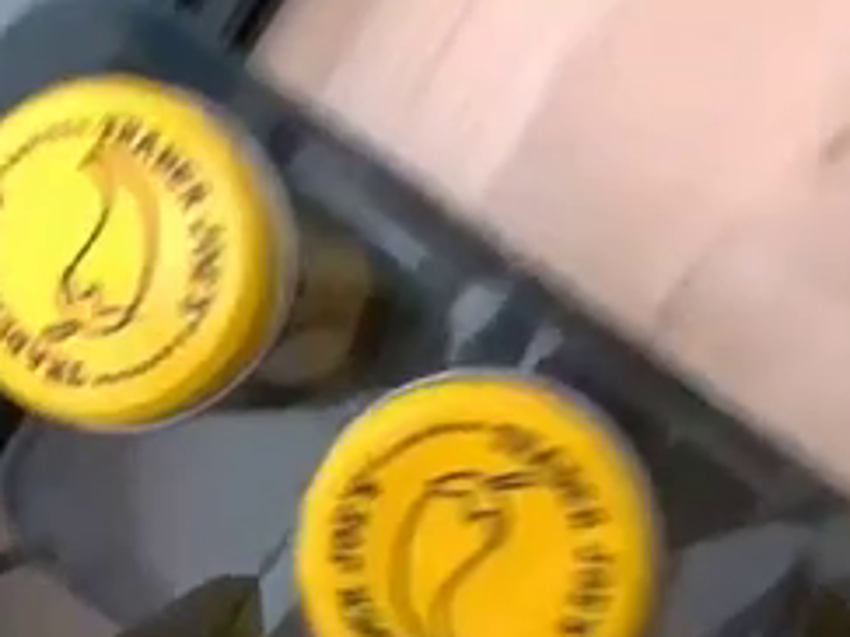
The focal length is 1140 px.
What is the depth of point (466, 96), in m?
0.261
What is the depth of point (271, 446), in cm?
27.1
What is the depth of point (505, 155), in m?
0.260
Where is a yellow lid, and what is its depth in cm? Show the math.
Position in the image: (477, 540)
Edge pixels: (299, 553), (659, 553)
Span in pixels = 659 - 299 = 360 px
Actual span ~ 4.9 cm
Depth = focal length * actual span / span in pixels = 1140 * 4.9 / 360 = 15.5 cm
